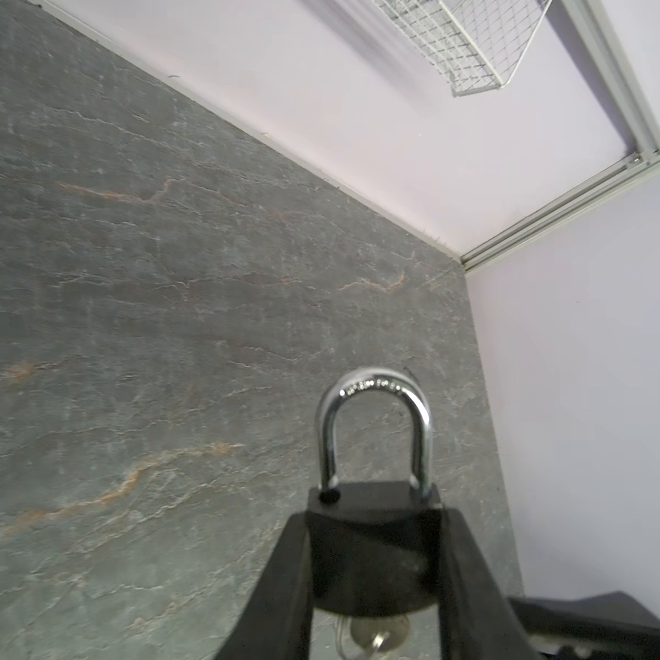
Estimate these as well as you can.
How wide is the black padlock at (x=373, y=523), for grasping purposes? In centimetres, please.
Something like 3.2 centimetres.

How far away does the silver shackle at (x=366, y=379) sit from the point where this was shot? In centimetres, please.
The depth is 9.4 centimetres.

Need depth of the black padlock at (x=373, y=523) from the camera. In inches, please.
The black padlock at (x=373, y=523) sits about 3.3 inches away.

